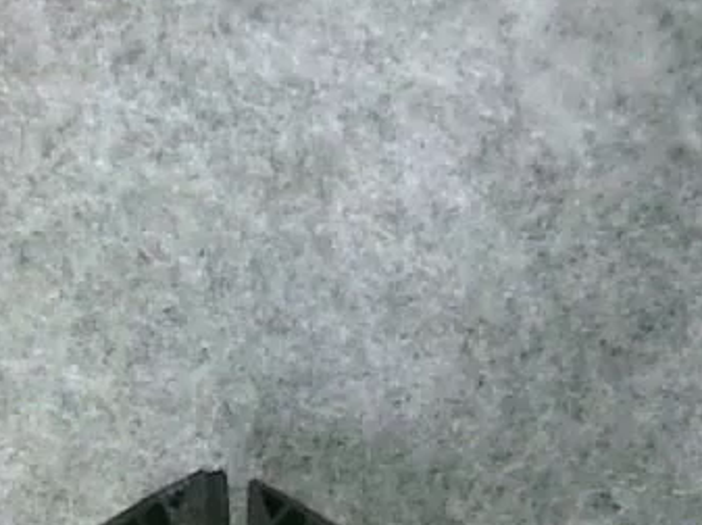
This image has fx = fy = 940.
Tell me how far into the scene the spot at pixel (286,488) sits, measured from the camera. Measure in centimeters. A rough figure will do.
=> 14
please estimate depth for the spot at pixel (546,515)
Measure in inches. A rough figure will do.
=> 5
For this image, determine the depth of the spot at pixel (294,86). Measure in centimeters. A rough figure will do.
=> 15
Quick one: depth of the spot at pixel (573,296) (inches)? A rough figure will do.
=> 6
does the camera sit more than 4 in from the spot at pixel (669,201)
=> Yes
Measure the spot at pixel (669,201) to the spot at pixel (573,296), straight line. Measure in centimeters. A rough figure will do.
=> 2
